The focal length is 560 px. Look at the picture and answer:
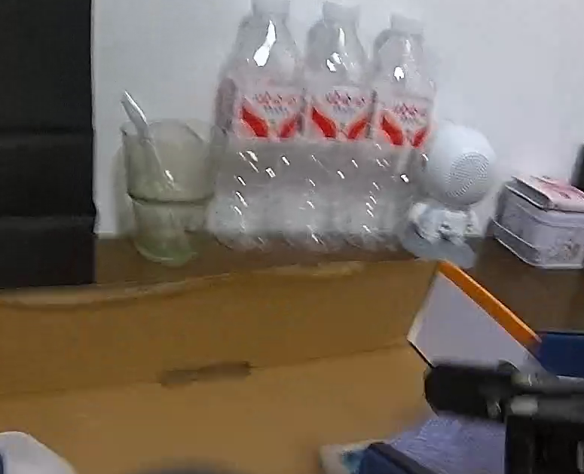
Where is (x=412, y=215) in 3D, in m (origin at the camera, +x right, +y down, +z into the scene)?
(0.124, -0.023, 0.568)

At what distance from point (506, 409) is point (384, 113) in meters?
0.390

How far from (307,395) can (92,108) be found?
0.232 meters

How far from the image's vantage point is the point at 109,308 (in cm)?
29.0

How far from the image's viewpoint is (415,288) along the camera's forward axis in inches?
14.91

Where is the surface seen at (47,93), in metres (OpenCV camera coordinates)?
(-0.156, -0.099, 0.338)

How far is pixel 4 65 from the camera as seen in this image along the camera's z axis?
1.057 ft

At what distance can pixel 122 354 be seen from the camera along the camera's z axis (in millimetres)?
306

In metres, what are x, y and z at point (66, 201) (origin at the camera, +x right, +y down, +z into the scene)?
(-0.157, -0.027, 0.373)

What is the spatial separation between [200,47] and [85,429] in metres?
0.334

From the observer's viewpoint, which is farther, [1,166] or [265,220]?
[265,220]

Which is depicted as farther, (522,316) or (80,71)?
(522,316)

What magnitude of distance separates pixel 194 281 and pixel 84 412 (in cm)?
9.7

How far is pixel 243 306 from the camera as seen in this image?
0.326 metres

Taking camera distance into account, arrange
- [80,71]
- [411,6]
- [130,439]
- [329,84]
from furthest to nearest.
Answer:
[411,6]
[329,84]
[80,71]
[130,439]

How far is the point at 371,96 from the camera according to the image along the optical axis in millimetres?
489

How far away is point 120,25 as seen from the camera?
0.440m

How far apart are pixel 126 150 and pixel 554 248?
1.504ft

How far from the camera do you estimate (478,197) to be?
0.541 m

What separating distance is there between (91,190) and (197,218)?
4.81 inches

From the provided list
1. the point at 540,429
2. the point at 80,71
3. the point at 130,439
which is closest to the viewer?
the point at 540,429

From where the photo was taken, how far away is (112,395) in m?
0.305

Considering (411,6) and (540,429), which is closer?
(540,429)
